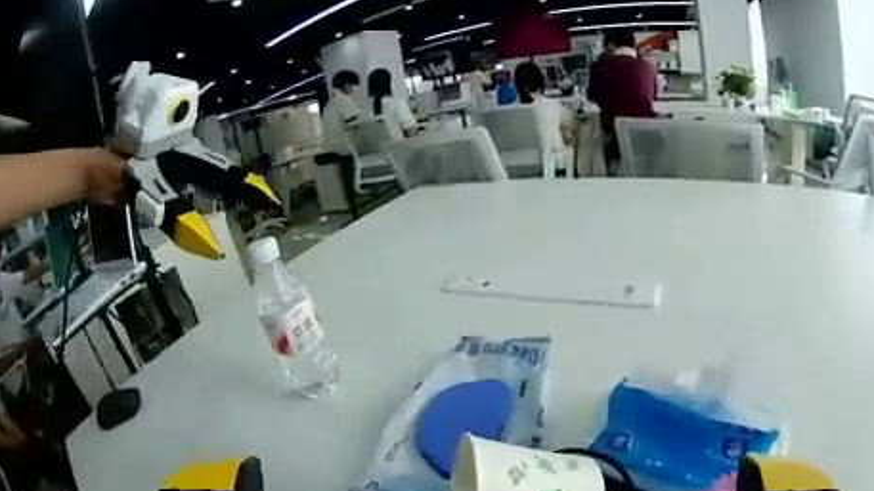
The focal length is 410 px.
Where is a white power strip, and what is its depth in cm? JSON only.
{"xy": [639, 295], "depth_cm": 52.9}
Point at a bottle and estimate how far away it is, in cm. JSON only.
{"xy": [287, 312], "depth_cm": 37.3}
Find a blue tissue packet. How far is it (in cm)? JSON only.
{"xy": [677, 438], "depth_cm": 26.3}
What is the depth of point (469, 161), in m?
1.231
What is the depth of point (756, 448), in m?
0.228
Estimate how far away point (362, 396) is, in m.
0.430
